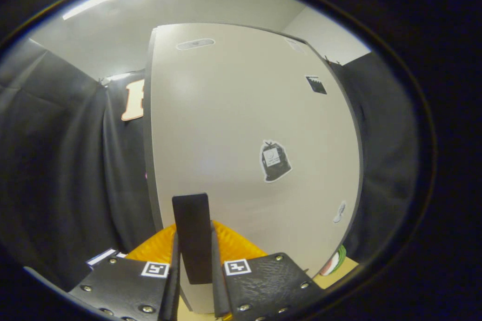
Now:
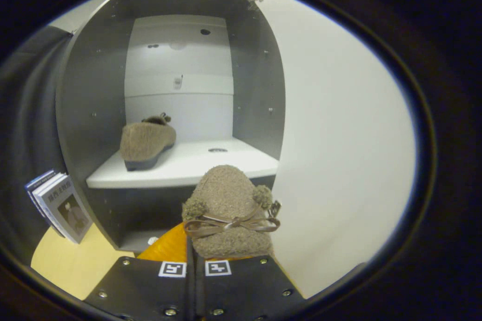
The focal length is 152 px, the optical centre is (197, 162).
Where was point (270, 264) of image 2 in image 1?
on the gripper
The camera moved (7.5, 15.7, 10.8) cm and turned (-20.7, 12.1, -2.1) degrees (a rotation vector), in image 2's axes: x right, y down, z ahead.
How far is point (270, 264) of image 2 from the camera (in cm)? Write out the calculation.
In image 1: it moves with the camera, so can't triangulate
Estimated depth ≈ 6.2 cm
